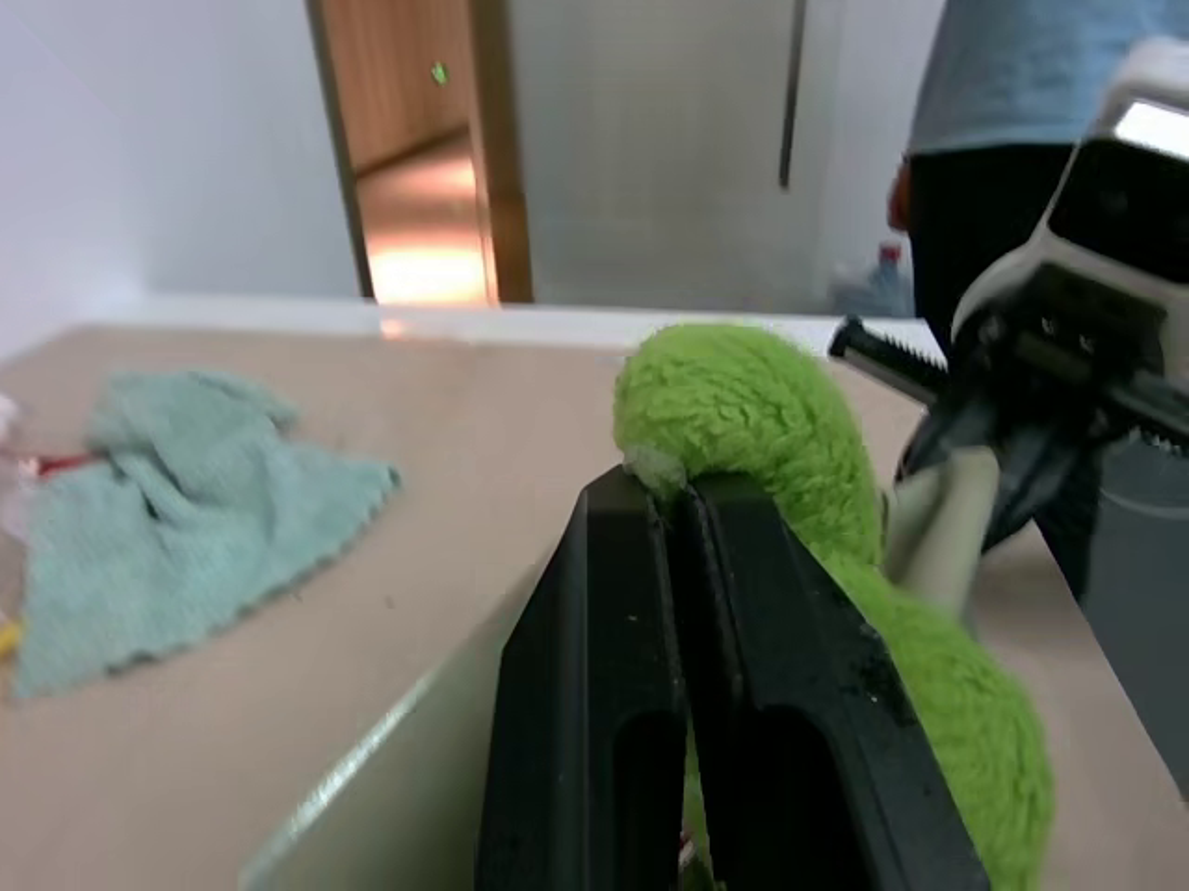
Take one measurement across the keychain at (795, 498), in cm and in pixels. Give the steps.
Physical span ≈ 7.2 cm
Edge pixels: (652, 334), (1053, 793)
Apparent span = √((1053 - 652)² + (793 - 334)²) = 609 px
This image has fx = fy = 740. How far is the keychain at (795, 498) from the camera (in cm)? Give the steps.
Distance = focal length × physical span / apparent span = 740 × 7.2 / 609 = 8.7 cm
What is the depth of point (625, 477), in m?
0.088
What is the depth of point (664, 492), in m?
0.086
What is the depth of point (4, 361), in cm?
62.0
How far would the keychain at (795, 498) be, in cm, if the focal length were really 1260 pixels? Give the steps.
Distance = focal length × physical span / apparent span = 1260 × 7.2 / 609 = 14.9 cm
